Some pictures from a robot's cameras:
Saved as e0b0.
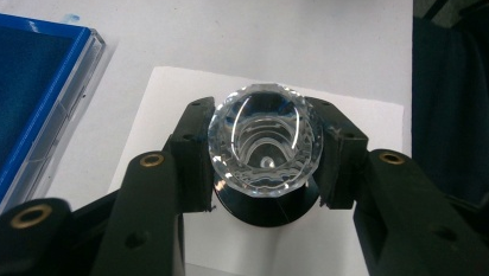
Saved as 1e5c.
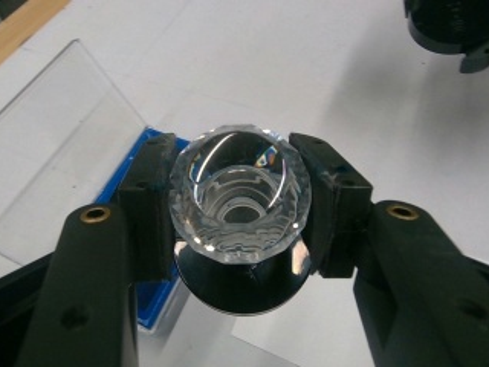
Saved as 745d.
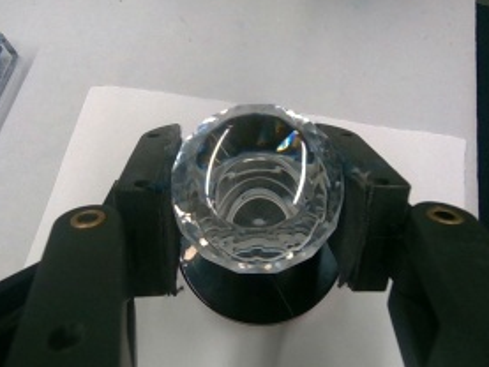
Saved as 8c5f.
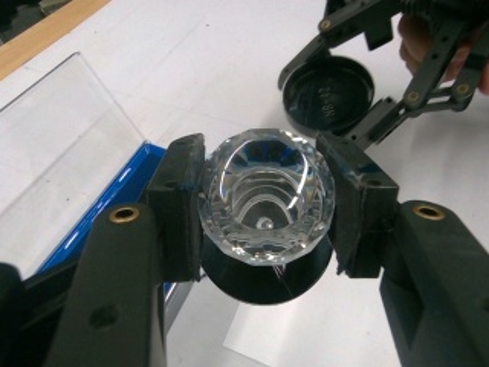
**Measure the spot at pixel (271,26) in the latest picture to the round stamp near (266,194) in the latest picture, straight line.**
about 15 inches

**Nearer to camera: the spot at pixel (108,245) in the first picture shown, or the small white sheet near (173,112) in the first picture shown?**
the spot at pixel (108,245) in the first picture shown

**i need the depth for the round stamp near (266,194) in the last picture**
about 4 inches

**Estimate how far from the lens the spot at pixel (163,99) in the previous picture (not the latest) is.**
about 6 inches

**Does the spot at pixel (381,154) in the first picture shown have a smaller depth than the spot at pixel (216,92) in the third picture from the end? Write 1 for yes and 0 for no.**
1

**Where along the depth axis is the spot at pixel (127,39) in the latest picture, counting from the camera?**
about 16 inches

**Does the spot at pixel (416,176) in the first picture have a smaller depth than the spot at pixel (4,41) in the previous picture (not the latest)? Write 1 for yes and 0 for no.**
1

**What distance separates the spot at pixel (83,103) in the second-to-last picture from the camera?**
about 6 inches

